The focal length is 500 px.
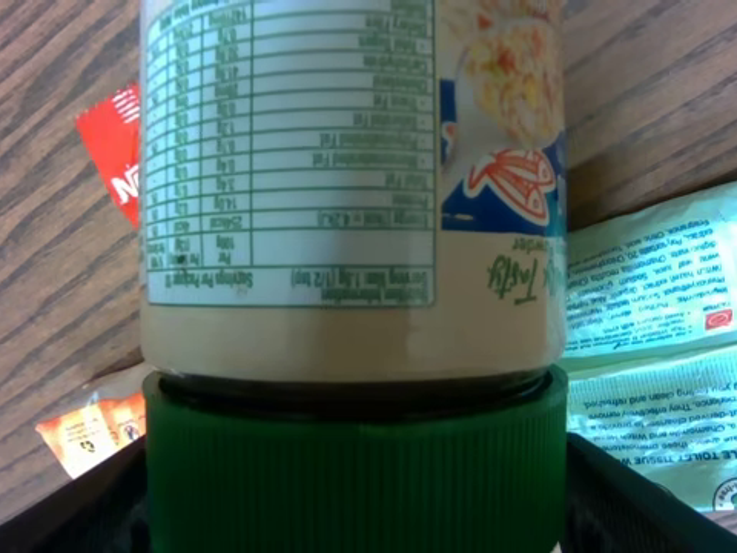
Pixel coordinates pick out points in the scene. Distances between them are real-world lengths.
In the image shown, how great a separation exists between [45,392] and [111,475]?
115 millimetres

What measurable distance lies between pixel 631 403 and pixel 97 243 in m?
0.144

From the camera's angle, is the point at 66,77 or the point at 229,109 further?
the point at 66,77

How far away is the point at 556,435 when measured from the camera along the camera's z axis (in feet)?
0.234

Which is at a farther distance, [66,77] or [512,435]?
[66,77]

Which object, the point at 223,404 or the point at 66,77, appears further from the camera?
the point at 66,77

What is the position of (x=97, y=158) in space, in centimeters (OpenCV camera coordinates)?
(-6.9, -3.0, 12.6)

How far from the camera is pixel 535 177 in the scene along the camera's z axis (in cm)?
6.4

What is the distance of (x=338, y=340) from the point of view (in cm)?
5.8

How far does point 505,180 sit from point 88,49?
11.4 cm

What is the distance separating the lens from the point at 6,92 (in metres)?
0.128

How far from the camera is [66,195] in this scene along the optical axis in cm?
13.7

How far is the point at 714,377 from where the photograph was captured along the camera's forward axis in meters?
0.106

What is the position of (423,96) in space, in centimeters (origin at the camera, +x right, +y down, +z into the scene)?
(0.6, -2.1, 5.7)

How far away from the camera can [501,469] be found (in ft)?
0.208

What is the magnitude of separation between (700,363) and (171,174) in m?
0.110

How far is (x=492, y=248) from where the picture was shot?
2.42 inches

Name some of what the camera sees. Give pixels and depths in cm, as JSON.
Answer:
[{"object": "green lid", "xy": [350, 452], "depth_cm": 5.8}, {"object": "jar", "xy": [343, 183], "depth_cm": 5.6}]
